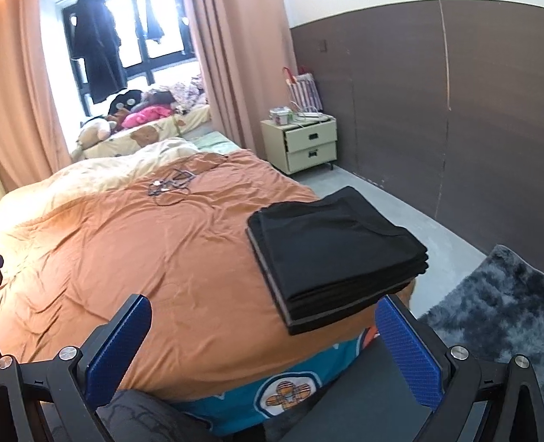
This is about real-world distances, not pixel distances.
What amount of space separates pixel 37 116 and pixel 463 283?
2.358 m

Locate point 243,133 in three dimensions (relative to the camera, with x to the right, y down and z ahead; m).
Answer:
(-0.220, -0.684, 2.073)

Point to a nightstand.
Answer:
[306, 143]

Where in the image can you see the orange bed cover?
[137, 256]

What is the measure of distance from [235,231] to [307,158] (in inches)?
56.18

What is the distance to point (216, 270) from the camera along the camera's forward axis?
23.79 inches

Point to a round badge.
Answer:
(289, 390)

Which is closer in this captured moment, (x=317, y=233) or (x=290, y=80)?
(x=317, y=233)

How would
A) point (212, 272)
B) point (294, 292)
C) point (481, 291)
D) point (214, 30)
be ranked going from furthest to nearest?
point (214, 30)
point (481, 291)
point (212, 272)
point (294, 292)

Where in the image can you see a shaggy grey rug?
(527, 317)

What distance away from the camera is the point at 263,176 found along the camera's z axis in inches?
38.98

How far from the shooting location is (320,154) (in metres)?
2.039

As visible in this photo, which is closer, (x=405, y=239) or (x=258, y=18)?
(x=405, y=239)

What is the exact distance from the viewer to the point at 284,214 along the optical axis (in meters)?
0.640

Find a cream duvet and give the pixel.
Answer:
(116, 169)

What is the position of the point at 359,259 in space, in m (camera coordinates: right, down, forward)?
(0.156, 0.069, 0.471)

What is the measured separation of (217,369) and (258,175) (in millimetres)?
718

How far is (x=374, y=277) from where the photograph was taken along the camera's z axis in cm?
45.1

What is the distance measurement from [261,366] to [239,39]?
6.865 ft

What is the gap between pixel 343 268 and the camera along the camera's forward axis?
1.503 ft

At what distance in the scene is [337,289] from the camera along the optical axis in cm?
43.9

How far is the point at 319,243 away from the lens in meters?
0.529
